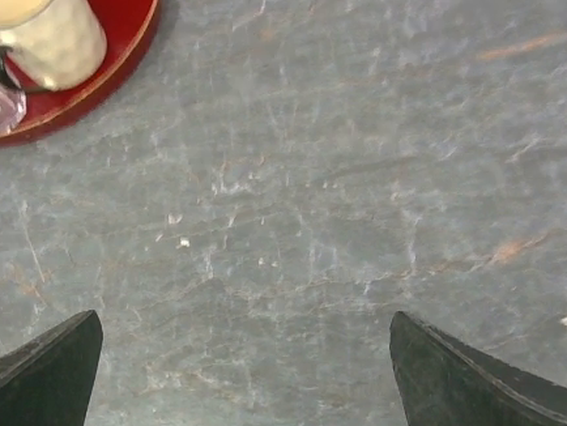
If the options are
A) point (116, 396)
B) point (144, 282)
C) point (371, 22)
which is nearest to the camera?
point (116, 396)

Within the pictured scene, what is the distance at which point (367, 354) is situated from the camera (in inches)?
13.11

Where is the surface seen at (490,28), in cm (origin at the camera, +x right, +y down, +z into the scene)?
(16.8, -14.9, 43.6)

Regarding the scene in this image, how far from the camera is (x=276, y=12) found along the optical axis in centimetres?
48.9

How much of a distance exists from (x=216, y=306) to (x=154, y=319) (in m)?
0.048

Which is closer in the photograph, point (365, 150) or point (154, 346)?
point (154, 346)

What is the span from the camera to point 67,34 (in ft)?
1.447

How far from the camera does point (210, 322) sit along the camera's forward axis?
36.1cm

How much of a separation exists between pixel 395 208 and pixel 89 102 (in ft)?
0.944

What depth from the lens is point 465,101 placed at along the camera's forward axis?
409 millimetres

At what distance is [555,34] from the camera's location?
422mm

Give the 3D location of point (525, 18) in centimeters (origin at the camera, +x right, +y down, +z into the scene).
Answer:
(19.5, -15.6, 43.5)

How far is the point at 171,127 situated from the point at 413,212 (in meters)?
0.219

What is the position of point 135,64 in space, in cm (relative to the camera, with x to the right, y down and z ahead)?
(-14.0, -13.9, 48.4)

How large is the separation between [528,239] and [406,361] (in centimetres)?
25.5

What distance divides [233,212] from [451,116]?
18.2 cm

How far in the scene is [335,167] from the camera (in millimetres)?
402

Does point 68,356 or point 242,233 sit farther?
point 242,233

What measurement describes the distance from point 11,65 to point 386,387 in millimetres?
436

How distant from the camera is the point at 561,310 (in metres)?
0.326

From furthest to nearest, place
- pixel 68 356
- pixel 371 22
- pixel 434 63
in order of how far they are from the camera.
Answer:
pixel 371 22
pixel 434 63
pixel 68 356

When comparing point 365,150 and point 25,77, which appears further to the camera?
point 25,77

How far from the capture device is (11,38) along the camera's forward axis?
419 mm
